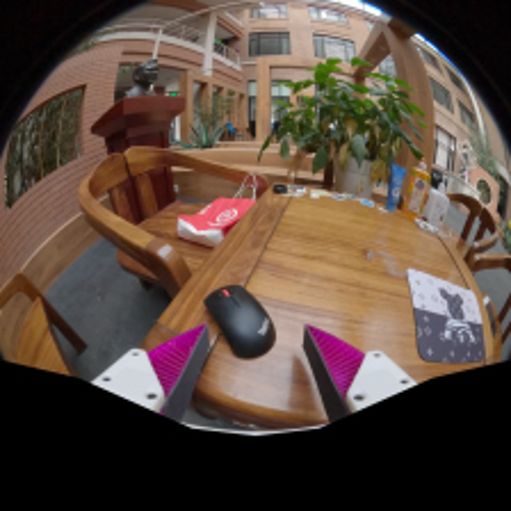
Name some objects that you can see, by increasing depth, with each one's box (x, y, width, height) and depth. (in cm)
1. black computer mouse: [203, 285, 73, 73], 19.6 cm
2. wooden chair: [78, 146, 171, 151], 36.7 cm
3. blue tube: [386, 164, 20, 48], 48.2 cm
4. red paper bag: [178, 185, 78, 61], 66.0 cm
5. red wooden pedestal: [91, 96, 94, 128], 88.7 cm

